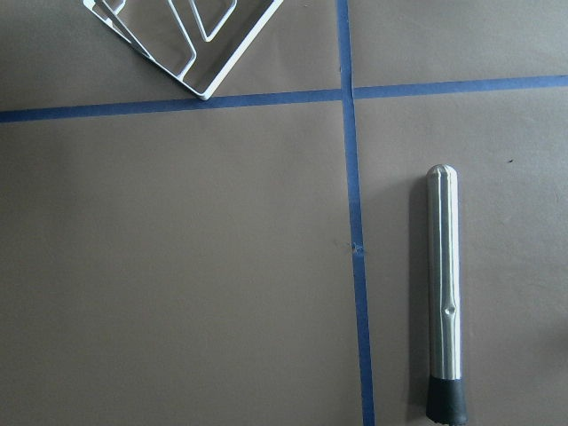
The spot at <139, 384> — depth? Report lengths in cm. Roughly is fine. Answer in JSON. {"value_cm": 35}
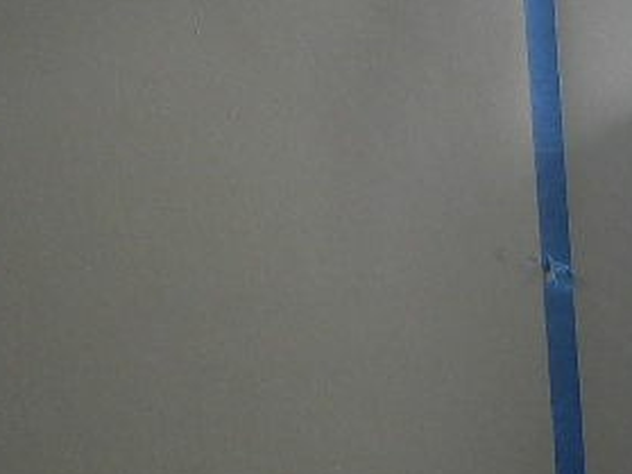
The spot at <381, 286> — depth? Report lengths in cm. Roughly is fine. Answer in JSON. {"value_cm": 36}
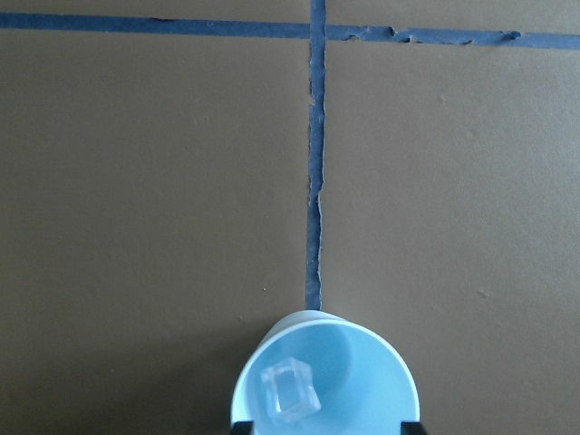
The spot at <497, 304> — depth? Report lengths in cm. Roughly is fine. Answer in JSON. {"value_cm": 26}
